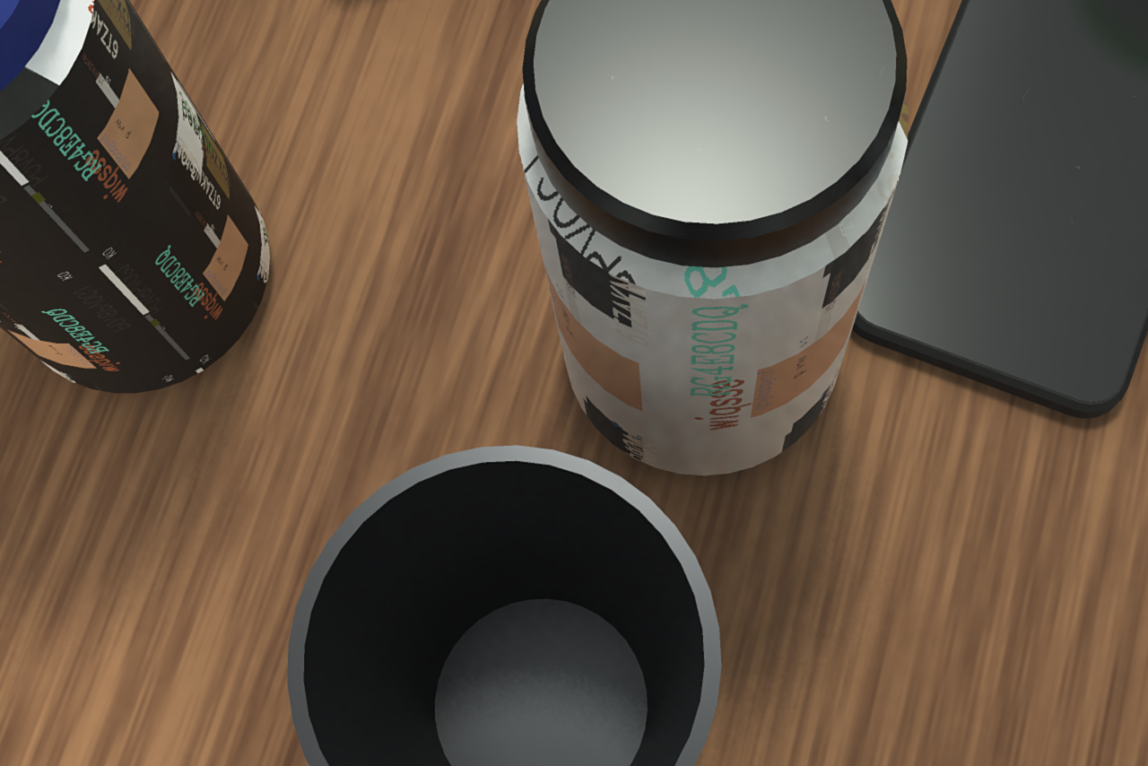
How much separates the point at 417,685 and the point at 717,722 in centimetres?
7.0

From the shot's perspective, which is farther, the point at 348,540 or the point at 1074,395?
the point at 1074,395

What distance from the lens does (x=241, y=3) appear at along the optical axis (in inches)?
16.54

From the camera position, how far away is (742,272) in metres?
0.252

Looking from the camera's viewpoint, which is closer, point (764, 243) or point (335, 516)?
point (764, 243)

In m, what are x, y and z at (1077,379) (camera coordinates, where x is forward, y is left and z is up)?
(0.363, -0.120, 0.001)

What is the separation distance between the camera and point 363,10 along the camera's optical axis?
0.417 metres

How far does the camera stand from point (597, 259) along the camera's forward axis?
10.12 inches

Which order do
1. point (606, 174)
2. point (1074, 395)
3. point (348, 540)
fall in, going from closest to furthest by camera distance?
point (606, 174), point (348, 540), point (1074, 395)

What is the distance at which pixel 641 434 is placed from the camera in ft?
1.125

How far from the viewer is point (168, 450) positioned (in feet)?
1.250

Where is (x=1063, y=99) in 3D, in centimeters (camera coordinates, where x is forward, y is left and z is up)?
(38.6, -12.3, 7.2)

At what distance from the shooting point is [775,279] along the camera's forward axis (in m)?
0.253

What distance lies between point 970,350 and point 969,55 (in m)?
0.080

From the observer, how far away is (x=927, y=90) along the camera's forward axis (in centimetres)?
39.1

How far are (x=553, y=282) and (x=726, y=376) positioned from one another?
0.125ft

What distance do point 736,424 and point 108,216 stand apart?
136 millimetres

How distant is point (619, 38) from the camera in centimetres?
24.8

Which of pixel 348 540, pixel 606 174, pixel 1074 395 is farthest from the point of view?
pixel 1074 395

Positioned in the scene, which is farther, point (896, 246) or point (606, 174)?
point (896, 246)

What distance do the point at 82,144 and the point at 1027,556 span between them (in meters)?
0.228

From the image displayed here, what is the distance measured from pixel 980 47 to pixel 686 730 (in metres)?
0.206

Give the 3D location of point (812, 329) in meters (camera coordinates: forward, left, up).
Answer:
(0.285, -0.044, 0.010)
